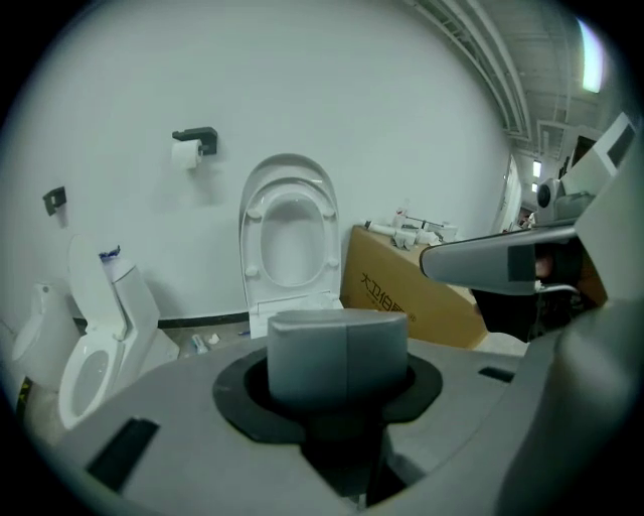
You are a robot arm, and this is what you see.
Operator: What is the depth value of the raised lid seen at x=291, y=226? (Unit: metres) Leave out the unit.
Robot: 0.559
Operator: Estimate the real-world distance between the surface at x=222, y=186 and the raised lid seen at x=291, y=226. (Unit: metres) Leave out the unit.
Robot: 0.399
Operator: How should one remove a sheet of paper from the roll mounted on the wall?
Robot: Pull the loose end gently and tear it off while steadying the roll.
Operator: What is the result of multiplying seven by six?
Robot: Forty-two.
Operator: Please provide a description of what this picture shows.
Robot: The picture shows a wide-angle view of white toilets with raised lids against a pale wall, with a toilet paper roll on a wall-mounted holder, a brown cardboard box and grey robotic parts also in view.
